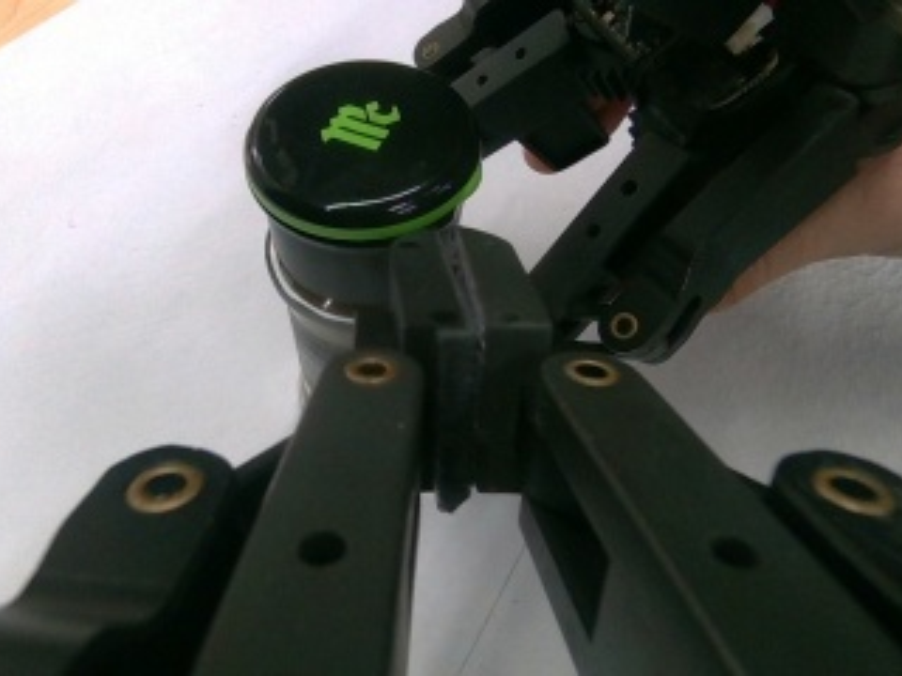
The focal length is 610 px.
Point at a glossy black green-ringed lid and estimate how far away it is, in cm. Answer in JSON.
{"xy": [362, 147], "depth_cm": 10.2}
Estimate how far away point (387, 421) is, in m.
0.069
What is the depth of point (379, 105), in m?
0.106
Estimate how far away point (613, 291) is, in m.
0.121
